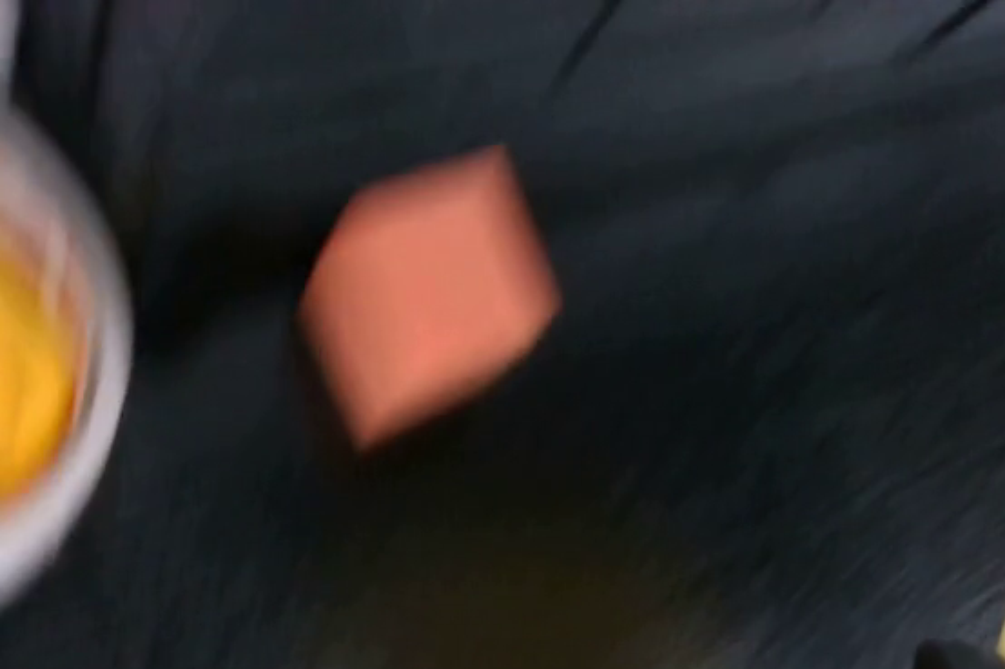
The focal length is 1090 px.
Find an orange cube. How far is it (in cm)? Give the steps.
Pixel: (430, 292)
Edges: (379, 183), (468, 400)
Span in the image = √((468 - 379)² + (400 - 183)²) = 235 px
True span ≈ 6.3 cm
Depth = focal length · true span / span in the image = 1090 · 6.3 / 235 = 29.2 cm
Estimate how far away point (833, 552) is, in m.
0.337
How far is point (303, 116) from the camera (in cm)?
29.3
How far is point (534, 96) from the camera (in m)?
0.326
